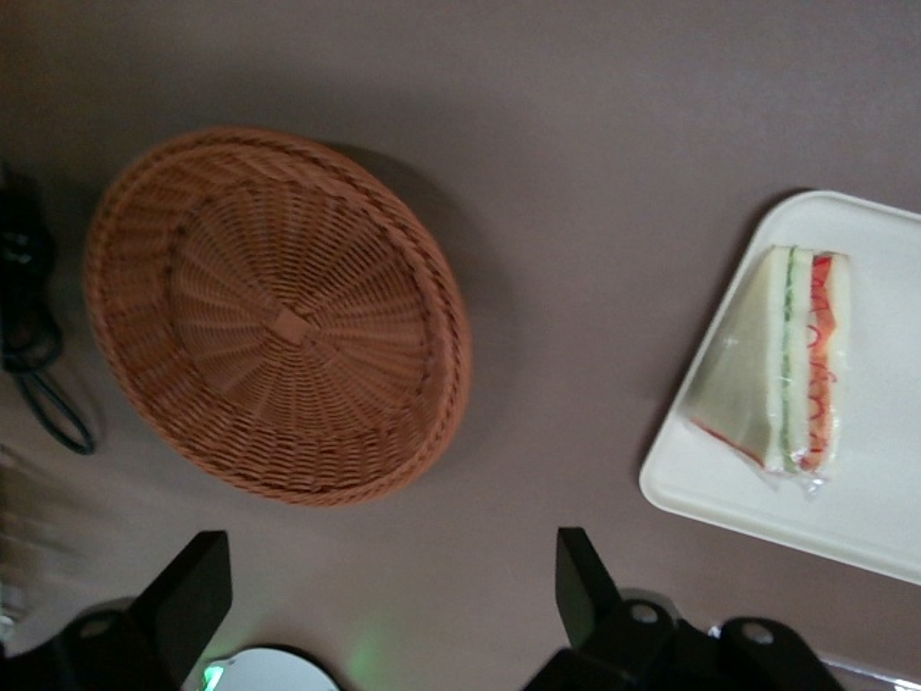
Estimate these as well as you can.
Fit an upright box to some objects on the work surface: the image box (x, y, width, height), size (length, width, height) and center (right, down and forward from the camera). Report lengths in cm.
1. brown wicker basket: [85, 128, 386, 377], [28.1, 28.0, 6.0], [-13.0, -1.3, 42.4] cm

